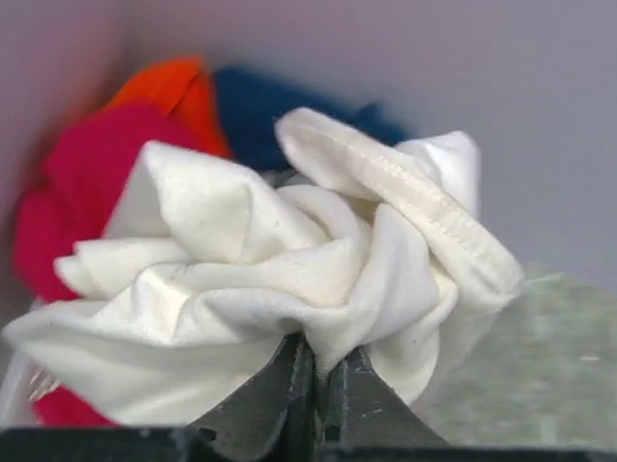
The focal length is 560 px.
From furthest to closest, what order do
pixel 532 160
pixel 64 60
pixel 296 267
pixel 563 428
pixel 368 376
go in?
pixel 563 428 > pixel 532 160 > pixel 64 60 > pixel 296 267 > pixel 368 376

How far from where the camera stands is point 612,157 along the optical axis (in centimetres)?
45.8

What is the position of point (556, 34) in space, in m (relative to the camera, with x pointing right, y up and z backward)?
(0.174, 0.138, -0.383)

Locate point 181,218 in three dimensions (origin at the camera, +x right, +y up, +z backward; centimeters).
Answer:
(-3.4, 0.3, -15.2)

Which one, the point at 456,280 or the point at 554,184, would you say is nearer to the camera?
the point at 456,280

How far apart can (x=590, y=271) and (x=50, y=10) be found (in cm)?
57.0

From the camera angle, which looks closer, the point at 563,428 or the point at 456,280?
the point at 456,280

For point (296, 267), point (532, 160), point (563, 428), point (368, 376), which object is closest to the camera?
point (368, 376)

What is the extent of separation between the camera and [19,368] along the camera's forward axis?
38.2 cm

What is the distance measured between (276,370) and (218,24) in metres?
0.444

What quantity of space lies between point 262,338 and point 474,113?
1.288ft

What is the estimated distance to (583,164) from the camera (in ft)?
1.560

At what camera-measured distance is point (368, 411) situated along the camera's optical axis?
3.33 inches

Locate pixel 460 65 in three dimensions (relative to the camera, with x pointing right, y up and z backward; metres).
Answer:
(0.120, 0.130, -0.437)

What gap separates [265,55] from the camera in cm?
50.4

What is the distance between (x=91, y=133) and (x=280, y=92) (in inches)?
6.50

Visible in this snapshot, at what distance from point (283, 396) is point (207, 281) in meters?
0.058

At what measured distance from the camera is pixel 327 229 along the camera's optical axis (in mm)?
150

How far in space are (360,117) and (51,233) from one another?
0.261 m

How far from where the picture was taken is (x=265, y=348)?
0.137 m

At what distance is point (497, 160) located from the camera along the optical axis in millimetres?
513

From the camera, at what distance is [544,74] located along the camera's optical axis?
414 millimetres
